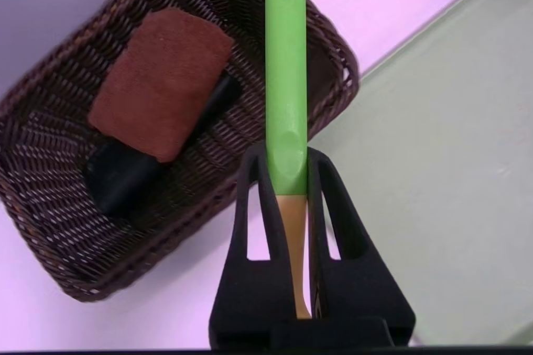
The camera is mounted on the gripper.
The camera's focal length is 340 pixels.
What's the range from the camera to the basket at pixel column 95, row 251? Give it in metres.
0.308 metres.
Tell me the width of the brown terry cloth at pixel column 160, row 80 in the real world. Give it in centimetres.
7.9 centimetres.
